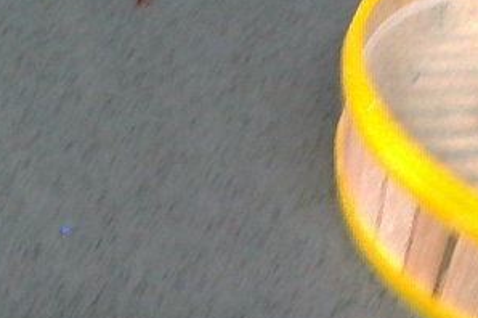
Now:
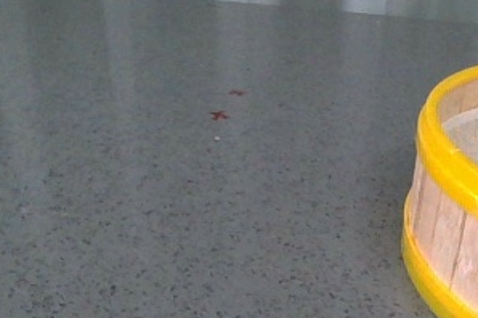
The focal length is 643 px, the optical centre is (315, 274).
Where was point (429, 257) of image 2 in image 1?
[356, 203]
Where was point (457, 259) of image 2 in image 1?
[381, 215]
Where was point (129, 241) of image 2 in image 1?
[50, 186]
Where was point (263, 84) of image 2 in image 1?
out of view
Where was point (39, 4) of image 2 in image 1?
out of view
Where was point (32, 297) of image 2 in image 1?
out of view
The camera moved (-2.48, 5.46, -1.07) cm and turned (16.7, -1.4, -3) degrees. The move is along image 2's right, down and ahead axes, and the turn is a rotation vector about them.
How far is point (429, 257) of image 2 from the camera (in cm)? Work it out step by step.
Same point in image 1: (356, 203)
Lens distortion: small
With the camera's turn undone = (356, 203) rotated by (-16.7, 1.4, 3) degrees = (371, 395)
Disparity in y = 395 − 257 = 138 px
Pixels from centre = 395 − 274 = 121 px
Depth = (focal length × move down − pixels from centre × move ahead) ÷ disparity = (643 × 5.46 − 121 × (-1.07)) ÷ 138 = (3510.78 − (-129.47)) ÷ 138 = 3640.25 ÷ 138 = 26.4 cm
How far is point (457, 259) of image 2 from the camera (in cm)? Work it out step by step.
Same point in image 1: (381, 215)
Lens distortion: small
With the camera's turn undone = (381, 215) rotated by (-16.7, 1.4, 3) degrees = (396, 408)
Disparity in y = 408 − 259 = 149 px
Pixels from centre = 408 − 274 = 134 px
Depth = (focal length × move down − pixels from centre × move ahead) ÷ disparity = (643 × 5.46 − 134 × (-1.07)) ÷ 149 = (3510.78 − (-143.38)) ÷ 149 = 3654.16 ÷ 149 = 24.5 cm
